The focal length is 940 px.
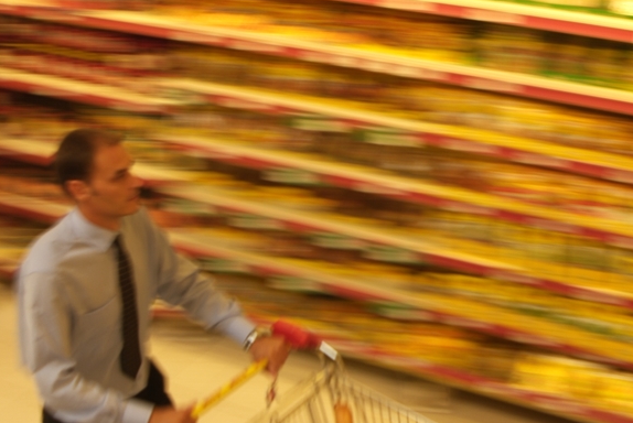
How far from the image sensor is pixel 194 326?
14.0 ft

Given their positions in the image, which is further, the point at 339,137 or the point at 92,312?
the point at 339,137

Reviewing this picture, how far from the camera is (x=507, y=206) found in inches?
128

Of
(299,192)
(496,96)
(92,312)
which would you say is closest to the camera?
(92,312)

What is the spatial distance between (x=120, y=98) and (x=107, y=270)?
1.82 m

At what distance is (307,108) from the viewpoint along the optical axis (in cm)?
352

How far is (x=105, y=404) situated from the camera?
219 cm

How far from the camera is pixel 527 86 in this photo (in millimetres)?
3007

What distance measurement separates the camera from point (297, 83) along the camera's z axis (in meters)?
3.62

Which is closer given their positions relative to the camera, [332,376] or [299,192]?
[332,376]

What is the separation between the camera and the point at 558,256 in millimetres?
3255

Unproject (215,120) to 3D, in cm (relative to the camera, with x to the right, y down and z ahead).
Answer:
(-40, -36, 387)

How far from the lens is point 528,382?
340cm

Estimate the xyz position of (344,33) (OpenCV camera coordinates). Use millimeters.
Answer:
(105, -640, 3435)

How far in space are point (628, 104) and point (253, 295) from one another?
182cm

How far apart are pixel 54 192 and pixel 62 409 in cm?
243

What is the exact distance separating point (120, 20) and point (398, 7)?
4.14 feet

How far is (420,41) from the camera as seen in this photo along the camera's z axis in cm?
329

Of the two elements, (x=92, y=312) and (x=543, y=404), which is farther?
(x=543, y=404)

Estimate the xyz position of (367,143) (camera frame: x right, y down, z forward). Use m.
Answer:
(0.20, -0.26, 3.56)

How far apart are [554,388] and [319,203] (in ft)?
3.83

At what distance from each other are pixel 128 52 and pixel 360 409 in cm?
223

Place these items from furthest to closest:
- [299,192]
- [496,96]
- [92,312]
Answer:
[299,192] → [496,96] → [92,312]
